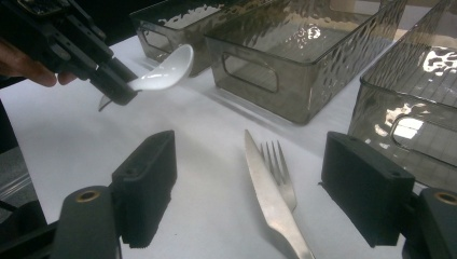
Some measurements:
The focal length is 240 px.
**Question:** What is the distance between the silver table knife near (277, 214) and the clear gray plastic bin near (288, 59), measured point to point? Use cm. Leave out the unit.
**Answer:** 13.7

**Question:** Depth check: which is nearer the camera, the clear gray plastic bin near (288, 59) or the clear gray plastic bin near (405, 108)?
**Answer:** clear gray plastic bin near (405, 108)

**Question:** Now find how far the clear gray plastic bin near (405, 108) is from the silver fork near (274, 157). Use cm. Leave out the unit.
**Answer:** 11.3

